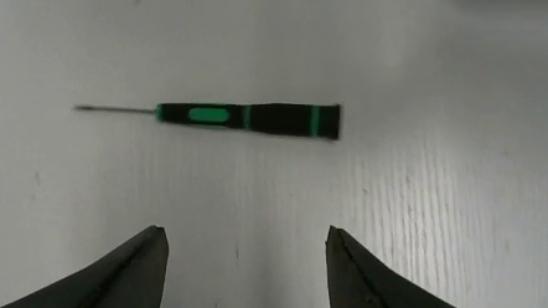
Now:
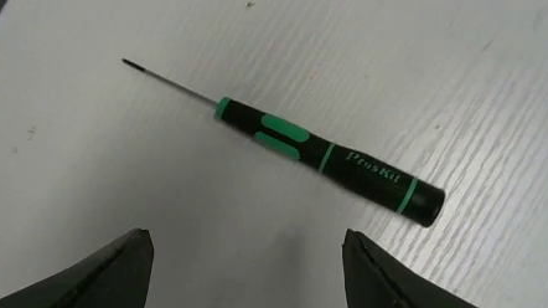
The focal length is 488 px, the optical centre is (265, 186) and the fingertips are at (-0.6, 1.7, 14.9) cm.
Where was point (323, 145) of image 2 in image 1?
[242, 110]
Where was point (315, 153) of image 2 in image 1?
[239, 116]
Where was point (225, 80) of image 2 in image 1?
[151, 91]
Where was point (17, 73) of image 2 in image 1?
[3, 146]
